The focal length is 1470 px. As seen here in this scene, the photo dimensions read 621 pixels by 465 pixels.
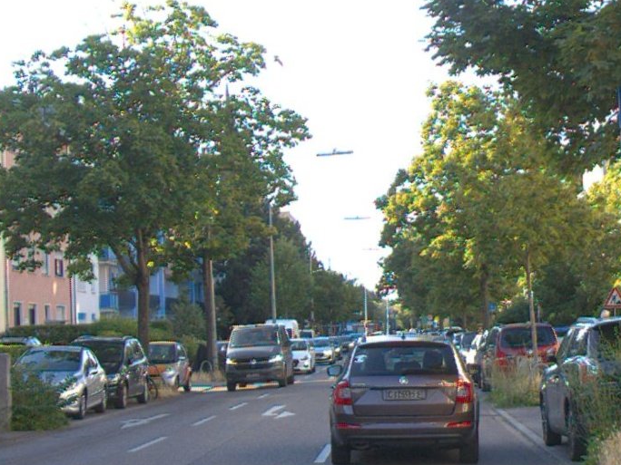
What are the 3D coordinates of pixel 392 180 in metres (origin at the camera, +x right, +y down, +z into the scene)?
(3.03, -1.80, 53.64)

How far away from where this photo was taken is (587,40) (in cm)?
1294

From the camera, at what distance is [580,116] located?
50.4 feet

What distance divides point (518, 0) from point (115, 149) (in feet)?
83.6

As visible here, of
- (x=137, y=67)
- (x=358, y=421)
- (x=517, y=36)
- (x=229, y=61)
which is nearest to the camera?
(x=517, y=36)

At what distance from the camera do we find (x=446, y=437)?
1575cm

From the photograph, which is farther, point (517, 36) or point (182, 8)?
point (182, 8)

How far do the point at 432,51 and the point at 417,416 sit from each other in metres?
3.82

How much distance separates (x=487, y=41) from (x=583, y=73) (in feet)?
5.81

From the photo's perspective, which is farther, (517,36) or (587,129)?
(587,129)

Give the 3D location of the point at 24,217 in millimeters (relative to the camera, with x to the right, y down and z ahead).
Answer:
(-7575, -365, 39909)

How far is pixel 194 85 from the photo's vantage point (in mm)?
42558

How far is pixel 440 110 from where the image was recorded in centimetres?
5094

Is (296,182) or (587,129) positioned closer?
(587,129)

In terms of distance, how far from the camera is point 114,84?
3978cm

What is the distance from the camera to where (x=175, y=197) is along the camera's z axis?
136 feet

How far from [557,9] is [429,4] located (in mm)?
1223

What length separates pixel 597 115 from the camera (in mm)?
15248

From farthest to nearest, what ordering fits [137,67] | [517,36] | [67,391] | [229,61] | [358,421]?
1. [229,61]
2. [137,67]
3. [67,391]
4. [358,421]
5. [517,36]

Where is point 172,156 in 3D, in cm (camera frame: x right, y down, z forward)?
(-365, -193, 3973)

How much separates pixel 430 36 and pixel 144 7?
89.3 feet

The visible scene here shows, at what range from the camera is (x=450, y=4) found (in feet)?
46.0

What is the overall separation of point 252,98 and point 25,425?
1717 cm
